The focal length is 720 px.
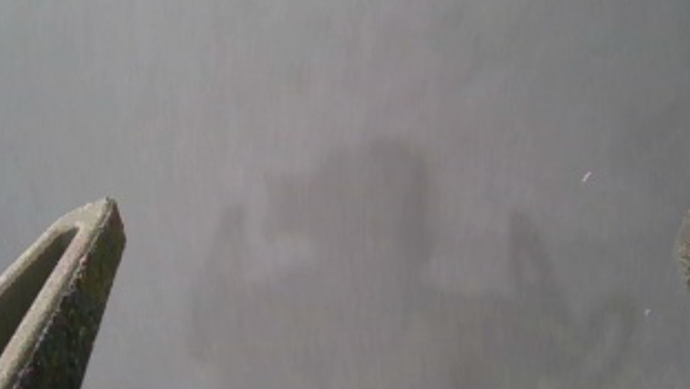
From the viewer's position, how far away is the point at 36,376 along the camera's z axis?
3.44 inches

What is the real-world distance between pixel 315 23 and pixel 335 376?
0.484ft

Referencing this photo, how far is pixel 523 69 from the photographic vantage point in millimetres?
288

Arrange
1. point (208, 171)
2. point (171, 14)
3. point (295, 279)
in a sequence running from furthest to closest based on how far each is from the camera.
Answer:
point (171, 14) > point (208, 171) > point (295, 279)

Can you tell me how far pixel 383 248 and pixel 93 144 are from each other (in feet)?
0.419

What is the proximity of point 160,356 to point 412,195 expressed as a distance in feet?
0.364

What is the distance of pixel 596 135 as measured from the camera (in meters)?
0.274

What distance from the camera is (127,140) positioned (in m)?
0.295

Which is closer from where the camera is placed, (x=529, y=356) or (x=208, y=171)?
(x=529, y=356)

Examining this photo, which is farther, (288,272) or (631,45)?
(631,45)

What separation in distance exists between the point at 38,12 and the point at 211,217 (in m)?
0.133

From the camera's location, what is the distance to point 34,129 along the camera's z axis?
11.88 inches

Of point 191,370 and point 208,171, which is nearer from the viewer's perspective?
point 191,370

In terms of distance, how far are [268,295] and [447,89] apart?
0.107 metres

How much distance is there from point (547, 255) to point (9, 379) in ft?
0.685

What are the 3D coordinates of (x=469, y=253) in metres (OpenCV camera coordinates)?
(0.046, 0.022, 0.262)

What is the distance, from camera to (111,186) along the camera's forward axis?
0.287m

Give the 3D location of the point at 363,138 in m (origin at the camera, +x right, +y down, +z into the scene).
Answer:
(0.007, -0.022, 0.284)

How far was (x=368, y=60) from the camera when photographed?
29.7 cm

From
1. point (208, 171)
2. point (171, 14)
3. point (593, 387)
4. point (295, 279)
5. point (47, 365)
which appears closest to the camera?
point (47, 365)

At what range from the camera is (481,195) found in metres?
0.270

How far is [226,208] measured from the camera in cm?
27.9

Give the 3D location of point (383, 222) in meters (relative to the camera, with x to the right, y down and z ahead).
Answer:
(0.014, 0.011, 0.270)
